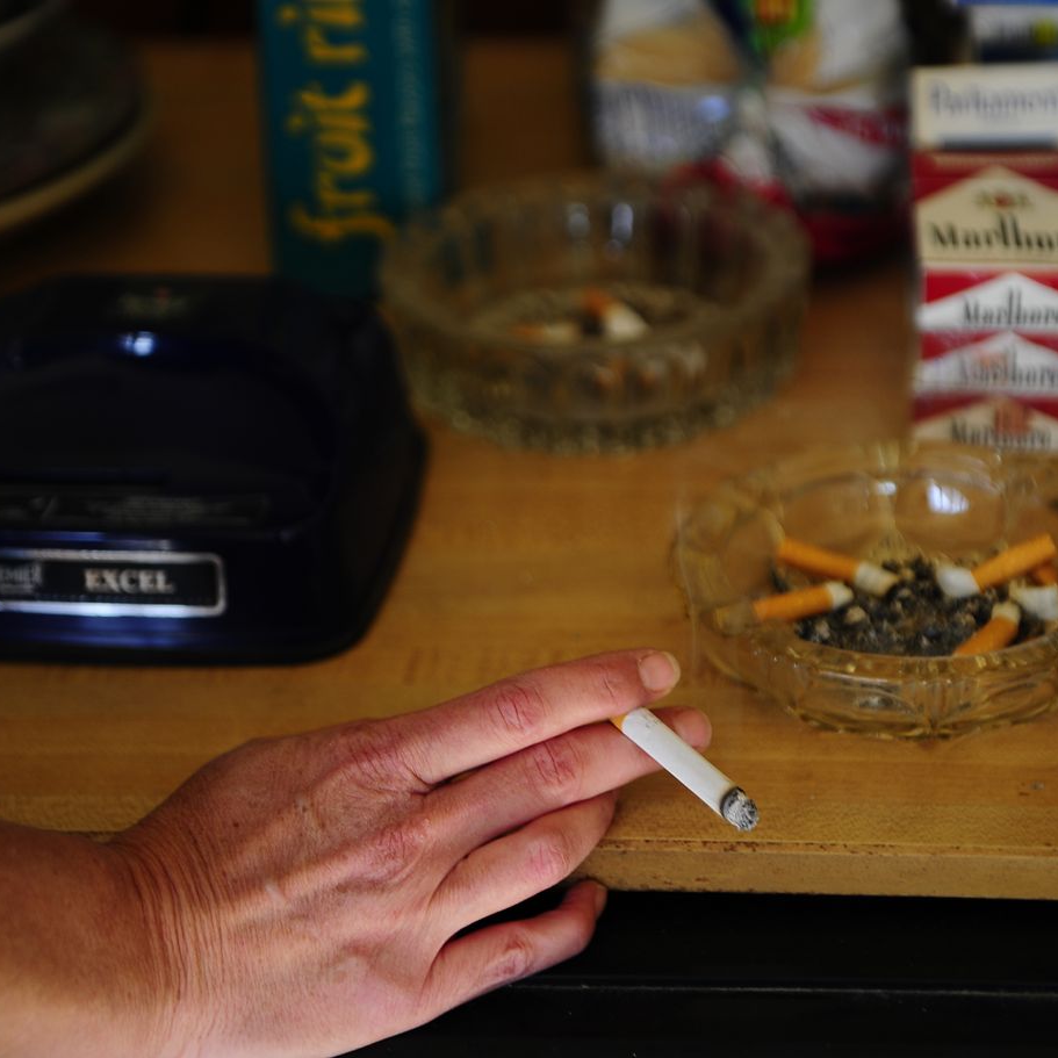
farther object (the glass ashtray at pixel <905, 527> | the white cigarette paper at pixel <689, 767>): The glass ashtray
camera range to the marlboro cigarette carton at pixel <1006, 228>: 84 centimetres
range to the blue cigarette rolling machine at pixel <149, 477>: 81 centimetres
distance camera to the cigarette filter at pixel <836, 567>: 79 centimetres
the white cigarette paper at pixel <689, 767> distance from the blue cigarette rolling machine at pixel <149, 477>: 20 centimetres
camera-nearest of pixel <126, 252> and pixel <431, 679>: Pixel <431, 679>
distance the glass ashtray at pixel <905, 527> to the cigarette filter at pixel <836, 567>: 4 centimetres
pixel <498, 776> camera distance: 72 centimetres
